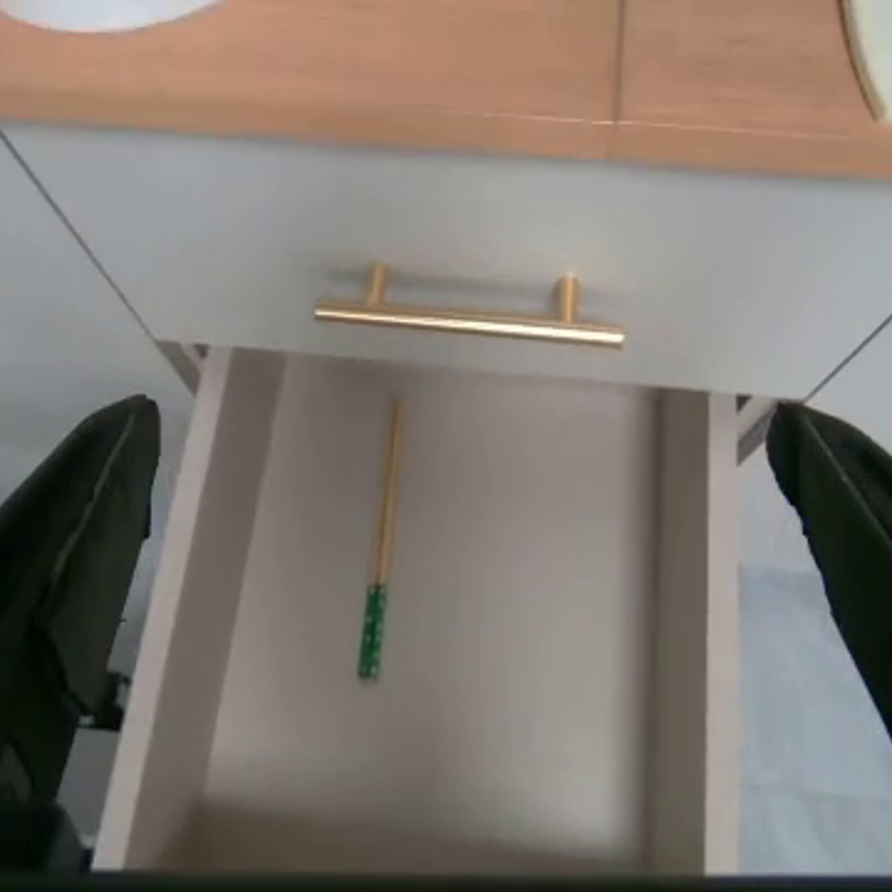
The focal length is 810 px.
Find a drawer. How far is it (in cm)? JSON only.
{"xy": [531, 754], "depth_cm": 59.6}
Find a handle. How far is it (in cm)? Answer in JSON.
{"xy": [558, 330], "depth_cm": 41.5}
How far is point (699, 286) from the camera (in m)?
0.42
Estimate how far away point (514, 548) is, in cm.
65.0
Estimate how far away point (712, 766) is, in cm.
47.7
